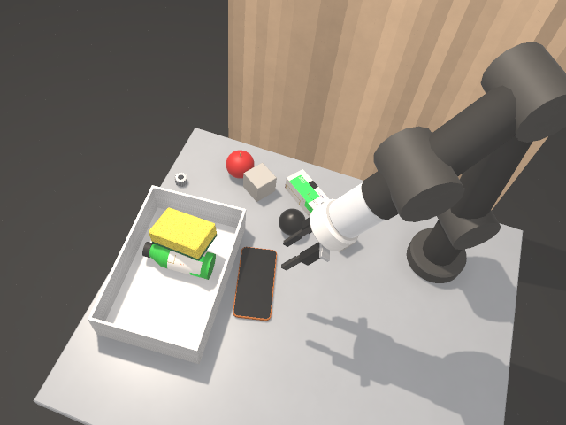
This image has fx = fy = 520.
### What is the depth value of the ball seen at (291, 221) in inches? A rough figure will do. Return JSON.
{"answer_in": 41}

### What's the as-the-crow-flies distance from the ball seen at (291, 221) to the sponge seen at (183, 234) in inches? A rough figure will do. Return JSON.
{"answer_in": 9}

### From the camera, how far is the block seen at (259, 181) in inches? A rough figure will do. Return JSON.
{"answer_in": 43}

